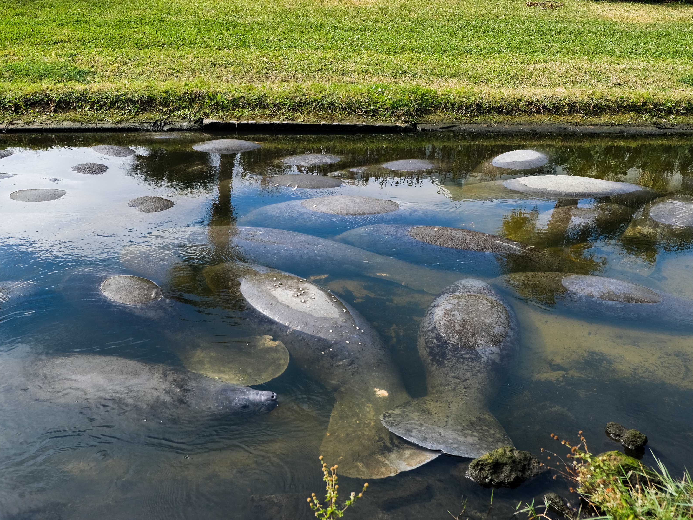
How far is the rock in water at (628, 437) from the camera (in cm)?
321.7
